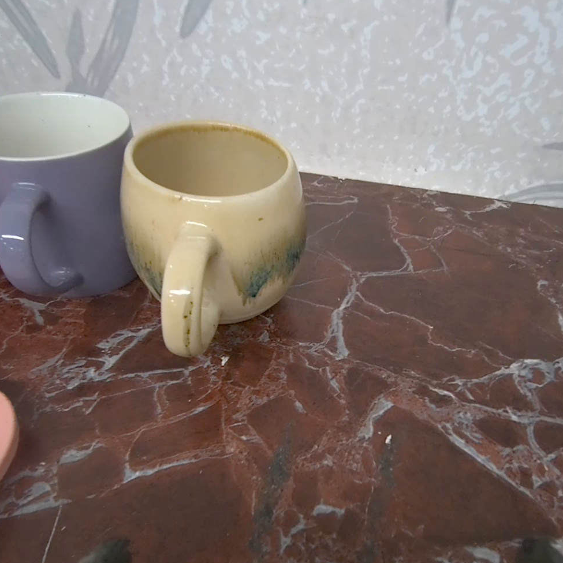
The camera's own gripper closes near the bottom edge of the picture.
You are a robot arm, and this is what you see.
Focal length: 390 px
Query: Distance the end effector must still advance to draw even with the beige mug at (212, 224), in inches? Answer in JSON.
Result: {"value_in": 5}
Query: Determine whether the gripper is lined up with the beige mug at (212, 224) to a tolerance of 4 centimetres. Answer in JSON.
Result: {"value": false}
